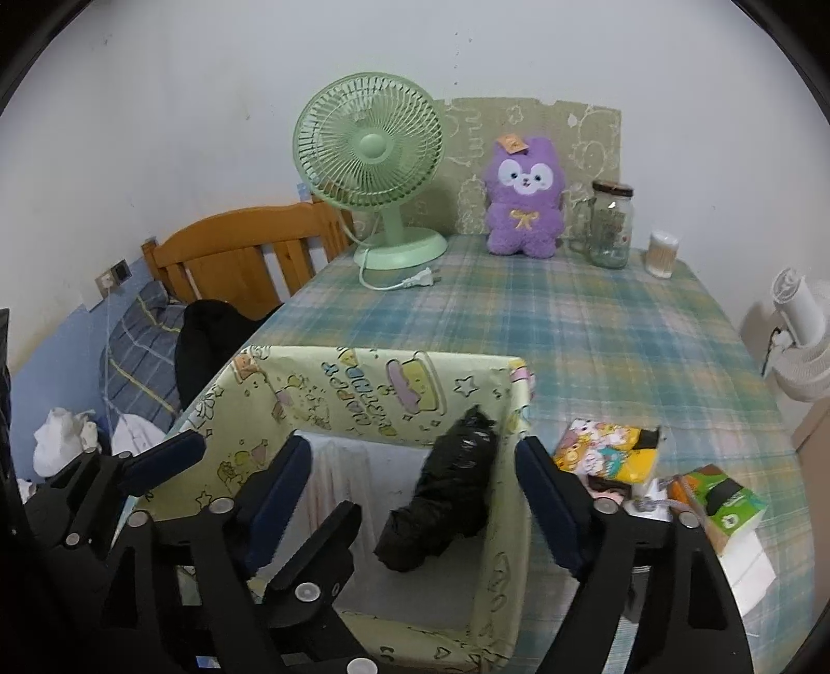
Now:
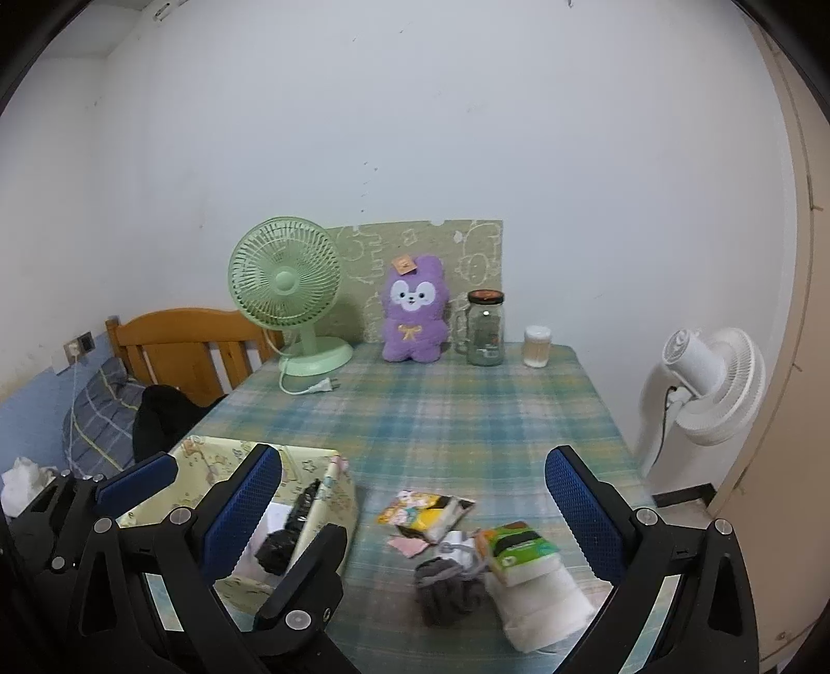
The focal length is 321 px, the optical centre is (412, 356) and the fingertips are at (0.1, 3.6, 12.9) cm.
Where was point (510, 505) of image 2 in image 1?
[687, 441]
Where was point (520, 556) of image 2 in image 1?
[741, 514]
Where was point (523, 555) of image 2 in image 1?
[742, 512]
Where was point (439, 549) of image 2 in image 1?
[635, 507]
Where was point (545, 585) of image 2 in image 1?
[742, 547]
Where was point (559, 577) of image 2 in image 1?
[751, 537]
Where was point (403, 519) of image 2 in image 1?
[599, 466]
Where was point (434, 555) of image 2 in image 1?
[631, 514]
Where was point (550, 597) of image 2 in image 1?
[747, 562]
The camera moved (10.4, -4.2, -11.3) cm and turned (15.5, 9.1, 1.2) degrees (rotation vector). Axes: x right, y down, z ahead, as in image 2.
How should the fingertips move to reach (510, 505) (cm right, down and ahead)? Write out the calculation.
Same point in image 1: (687, 441)
Lens distortion: too large to triangulate
Depth: about 32.1 cm
Right of the camera: about 11.0 cm
Down from the camera: about 16.7 cm
From the fingertips = (right, down, depth) - fingertips = (11.0, 16.7, 32.1) - (0.1, 3.6, 12.9) = (10.9, 13.1, 19.2) cm
Would the fingertips close on that exact spot? no
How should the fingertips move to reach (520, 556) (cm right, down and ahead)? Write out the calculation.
Same point in image 1: (741, 514)
Lens distortion: too large to triangulate
Depth: about 21.3 cm
Right of the camera: about 8.8 cm
Down from the camera: about 16.3 cm
From the fingertips = (right, down, depth) - fingertips = (8.8, 16.3, 21.3) - (0.1, 3.6, 12.9) = (8.7, 12.7, 8.4) cm
Would the fingertips close on that exact spot? no
